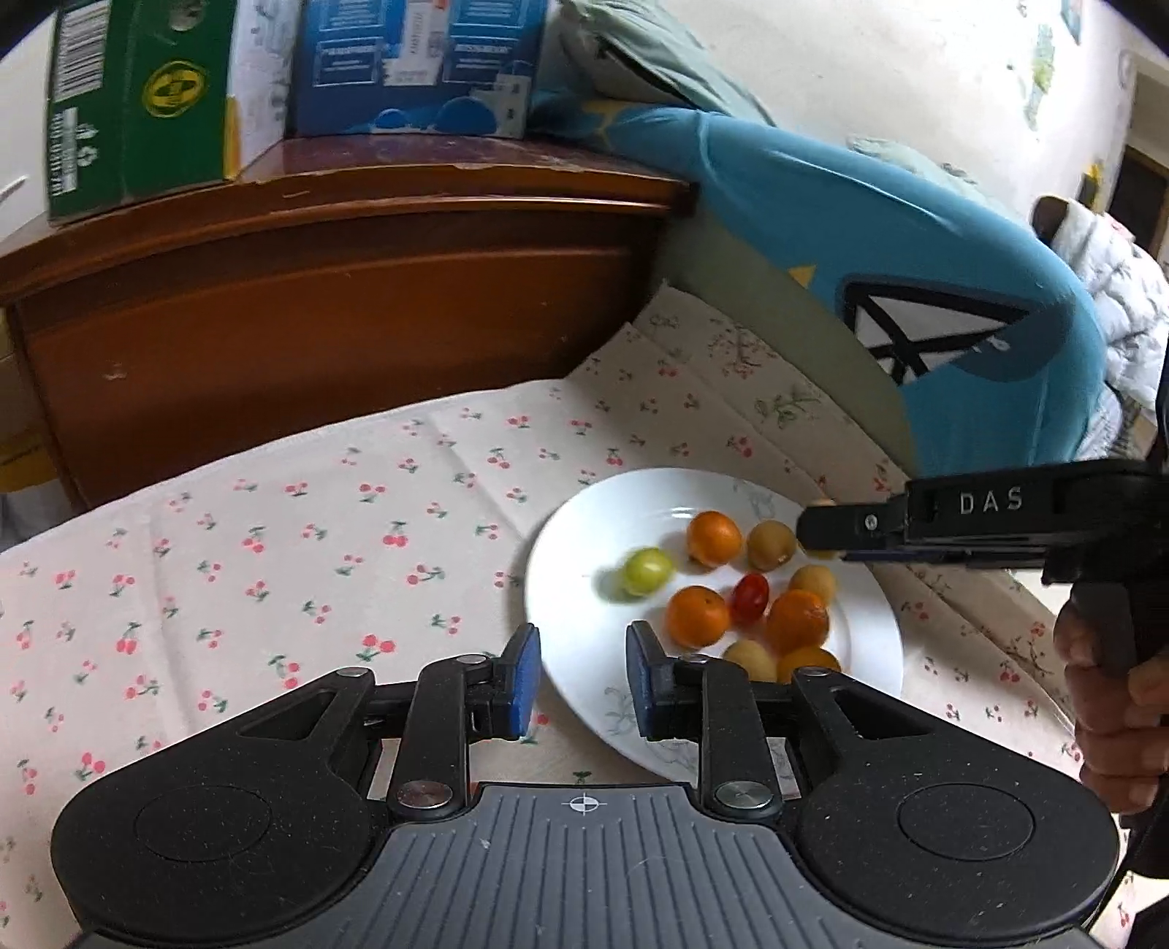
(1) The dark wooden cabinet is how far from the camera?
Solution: 27.9 cm
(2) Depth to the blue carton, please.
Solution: 36.3 cm
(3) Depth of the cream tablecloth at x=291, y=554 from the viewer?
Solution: 24.5 cm
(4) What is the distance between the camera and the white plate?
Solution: 26.0 cm
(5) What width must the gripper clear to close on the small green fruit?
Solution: 2.8 cm
